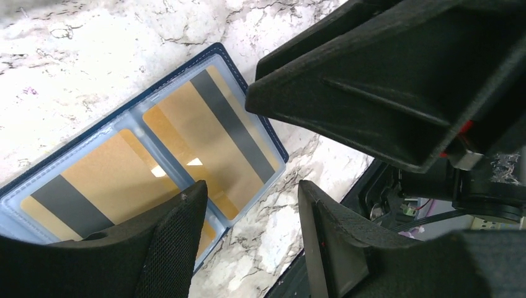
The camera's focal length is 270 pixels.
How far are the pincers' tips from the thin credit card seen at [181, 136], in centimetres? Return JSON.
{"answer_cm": 4.9}

